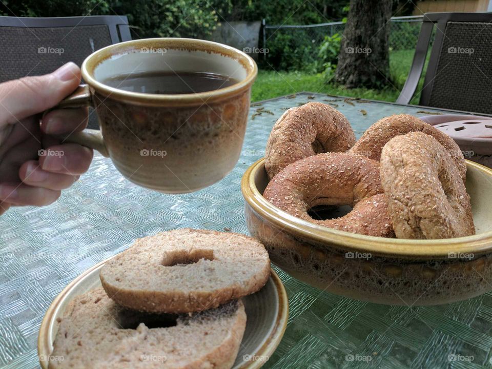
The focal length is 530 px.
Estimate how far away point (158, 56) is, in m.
0.32
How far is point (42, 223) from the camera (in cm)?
47.5
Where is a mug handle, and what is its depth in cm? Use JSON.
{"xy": [87, 132], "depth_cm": 30.9}
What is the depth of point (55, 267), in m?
0.41
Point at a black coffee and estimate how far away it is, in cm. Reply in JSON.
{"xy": [170, 82], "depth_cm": 31.7}
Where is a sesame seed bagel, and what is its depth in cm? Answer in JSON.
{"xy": [186, 271], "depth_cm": 34.7}
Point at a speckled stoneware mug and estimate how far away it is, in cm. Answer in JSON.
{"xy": [167, 120], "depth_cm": 26.5}
